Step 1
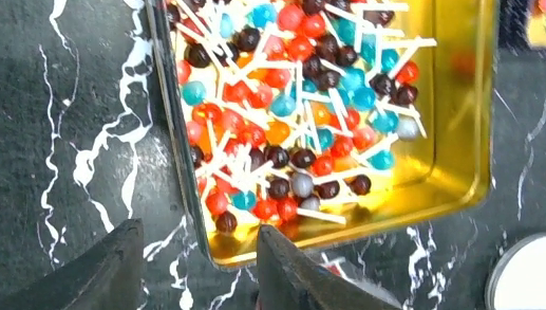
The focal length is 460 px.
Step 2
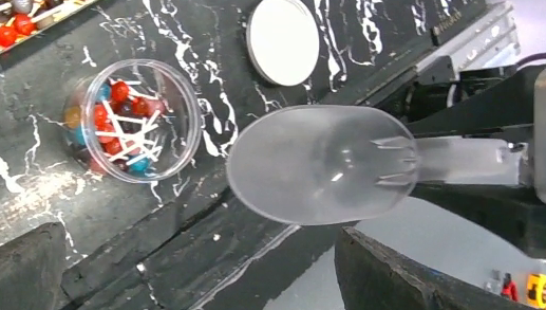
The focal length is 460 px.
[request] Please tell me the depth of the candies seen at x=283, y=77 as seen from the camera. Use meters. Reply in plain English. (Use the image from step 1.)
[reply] 0.26 meters or so.
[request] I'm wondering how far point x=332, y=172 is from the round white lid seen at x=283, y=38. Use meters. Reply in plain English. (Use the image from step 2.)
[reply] roughly 0.24 meters
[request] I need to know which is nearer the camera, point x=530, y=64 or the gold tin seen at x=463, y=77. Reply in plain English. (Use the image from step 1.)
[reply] The gold tin seen at x=463, y=77 sits closer.
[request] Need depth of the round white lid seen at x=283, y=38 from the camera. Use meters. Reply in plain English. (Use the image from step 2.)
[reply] The round white lid seen at x=283, y=38 sits about 0.45 meters away.
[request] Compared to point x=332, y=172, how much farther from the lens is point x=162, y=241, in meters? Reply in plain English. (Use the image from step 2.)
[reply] Estimated 0.14 meters.
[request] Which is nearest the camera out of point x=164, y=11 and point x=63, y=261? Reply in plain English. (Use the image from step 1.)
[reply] Looks like point x=164, y=11.
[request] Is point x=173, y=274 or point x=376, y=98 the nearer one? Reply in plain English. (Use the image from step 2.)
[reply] Point x=173, y=274 is closest.
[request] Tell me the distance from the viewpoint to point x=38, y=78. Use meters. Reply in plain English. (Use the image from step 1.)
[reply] About 0.23 meters.
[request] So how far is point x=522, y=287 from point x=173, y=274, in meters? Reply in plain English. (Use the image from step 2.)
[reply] Somewhere around 0.68 meters.
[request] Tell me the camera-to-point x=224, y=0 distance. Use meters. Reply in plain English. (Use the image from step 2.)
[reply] About 0.41 meters from the camera.
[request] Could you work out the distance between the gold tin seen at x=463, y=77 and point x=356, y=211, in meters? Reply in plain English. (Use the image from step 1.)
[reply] The distance is about 0.10 meters.
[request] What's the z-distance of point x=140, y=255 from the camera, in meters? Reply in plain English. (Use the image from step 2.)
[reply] The camera is 0.37 meters from point x=140, y=255.
